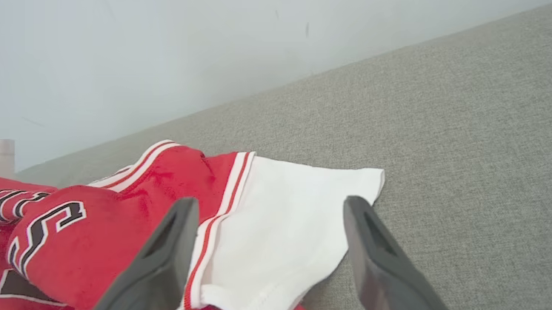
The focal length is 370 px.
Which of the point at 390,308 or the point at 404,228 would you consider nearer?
the point at 390,308

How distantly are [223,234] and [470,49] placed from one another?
261 mm

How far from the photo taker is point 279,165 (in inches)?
10.97

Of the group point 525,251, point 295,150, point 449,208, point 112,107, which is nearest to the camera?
point 525,251

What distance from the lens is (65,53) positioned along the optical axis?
589 mm

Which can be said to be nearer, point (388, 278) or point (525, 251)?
point (388, 278)

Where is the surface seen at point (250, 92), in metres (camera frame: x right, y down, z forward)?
(-0.042, -0.101, 0.590)

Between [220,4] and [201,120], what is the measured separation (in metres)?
0.187

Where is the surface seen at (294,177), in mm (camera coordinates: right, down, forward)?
(13, 16, 263)

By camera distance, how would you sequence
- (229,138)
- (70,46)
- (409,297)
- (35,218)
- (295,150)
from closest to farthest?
(409,297) → (35,218) → (295,150) → (229,138) → (70,46)

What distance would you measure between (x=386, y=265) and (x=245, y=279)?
14.3cm

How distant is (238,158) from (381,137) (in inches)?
4.46

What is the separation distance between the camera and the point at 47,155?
75.5cm

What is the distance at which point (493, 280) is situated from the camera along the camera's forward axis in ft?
0.537

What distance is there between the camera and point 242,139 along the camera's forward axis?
0.337 m

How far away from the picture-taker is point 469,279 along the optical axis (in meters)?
0.168

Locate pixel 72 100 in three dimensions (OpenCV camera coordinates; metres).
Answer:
(-0.362, -0.096, 0.650)

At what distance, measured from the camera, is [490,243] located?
0.579 ft

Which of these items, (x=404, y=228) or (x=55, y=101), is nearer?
(x=404, y=228)

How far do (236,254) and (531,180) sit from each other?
174 mm

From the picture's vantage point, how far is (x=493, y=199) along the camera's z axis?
7.56 inches

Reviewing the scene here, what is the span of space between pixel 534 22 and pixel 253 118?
0.268 metres

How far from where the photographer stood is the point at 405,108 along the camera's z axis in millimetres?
278
